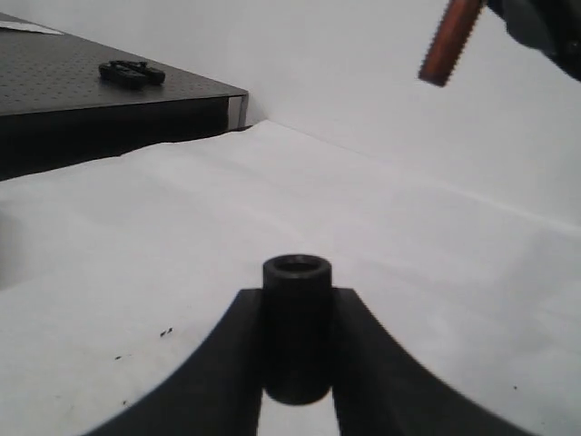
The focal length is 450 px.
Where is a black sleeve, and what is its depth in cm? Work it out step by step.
Location: (297, 335)
Edge pixels: (296, 254), (296, 405)
Span in the image = 405 - 254 = 151 px
Actual span ≈ 3.6 cm
Depth = focal length * actual span / span in the image = 450 * 3.6 / 151 = 10.7 cm
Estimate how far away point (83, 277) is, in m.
0.365
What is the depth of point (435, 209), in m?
0.651
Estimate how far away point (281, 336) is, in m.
0.106
